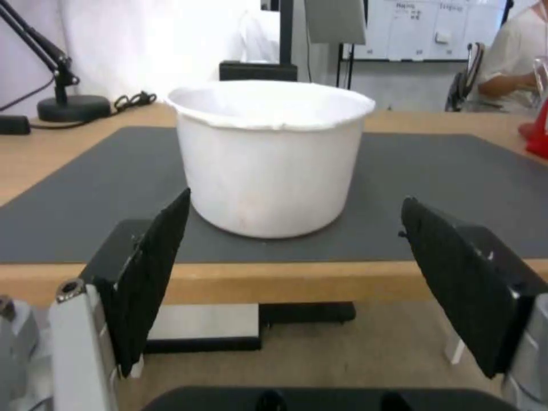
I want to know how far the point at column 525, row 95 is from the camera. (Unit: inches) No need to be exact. 60 inches.
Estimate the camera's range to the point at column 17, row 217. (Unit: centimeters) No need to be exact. 30 centimeters.
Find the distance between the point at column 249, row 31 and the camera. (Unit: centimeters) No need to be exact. 73 centimeters.
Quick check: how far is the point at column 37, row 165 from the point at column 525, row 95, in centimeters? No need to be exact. 213 centimeters.
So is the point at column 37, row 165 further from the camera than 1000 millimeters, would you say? No.
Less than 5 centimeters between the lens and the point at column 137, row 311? No.
